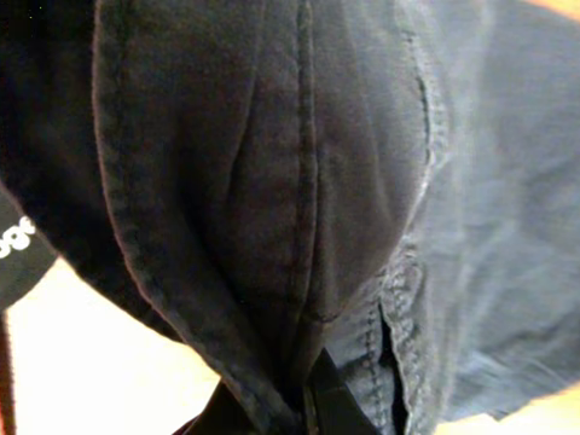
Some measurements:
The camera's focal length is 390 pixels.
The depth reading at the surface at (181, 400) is 22 cm.
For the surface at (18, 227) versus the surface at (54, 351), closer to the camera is the surface at (18, 227).
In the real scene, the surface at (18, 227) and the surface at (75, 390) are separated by 9 cm, point to point.
